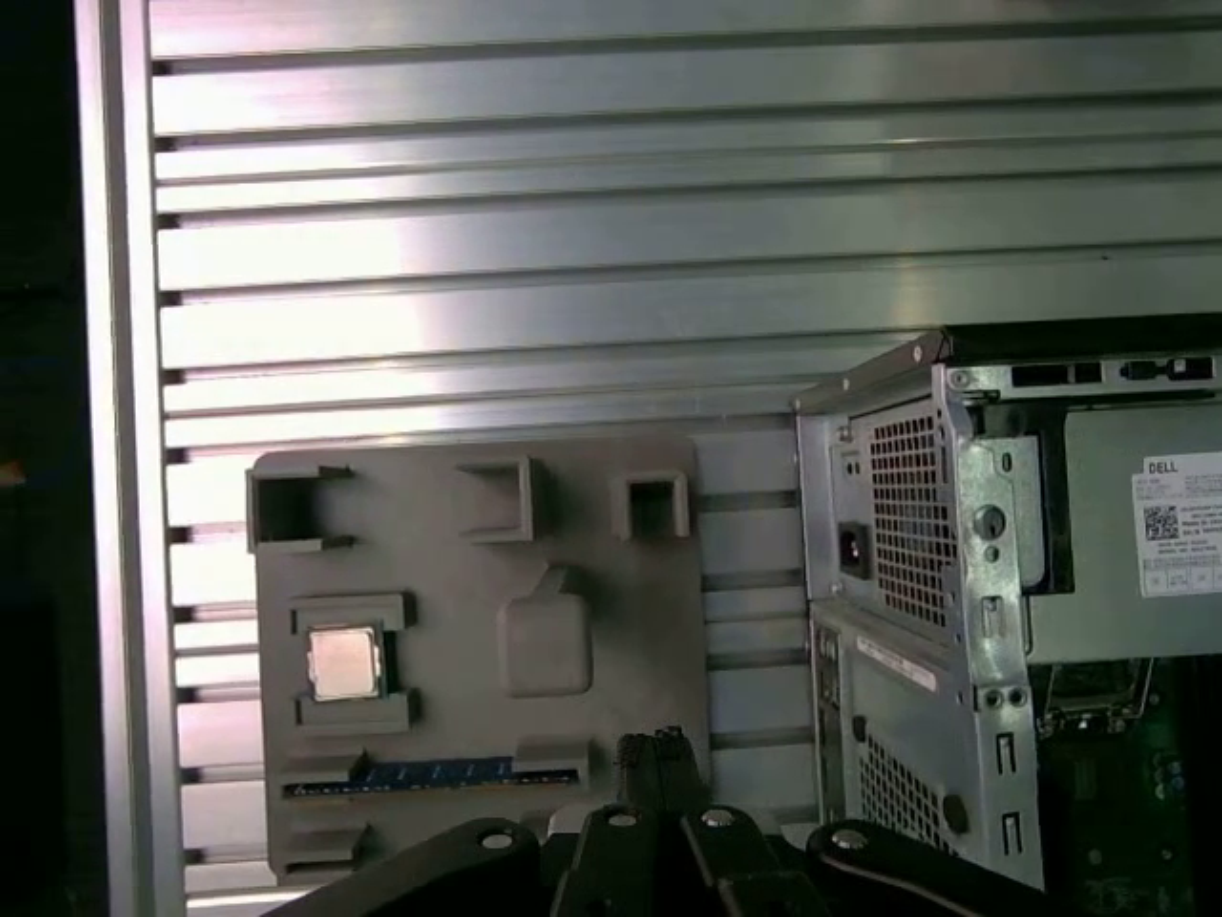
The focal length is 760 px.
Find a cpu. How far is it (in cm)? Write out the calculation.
Location: (346, 665)
Edges: (307, 664), (380, 661)
Size in the image = √((380 − 307)² + (664 − 661)²) = 73 px
Actual size ≈ 3.4 cm
Depth = focal length × actual size ÷ size in the image = 760 × 3.4 ÷ 73 = 35.4 cm
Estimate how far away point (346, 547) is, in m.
0.373
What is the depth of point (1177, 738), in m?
0.366
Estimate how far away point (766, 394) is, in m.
0.387
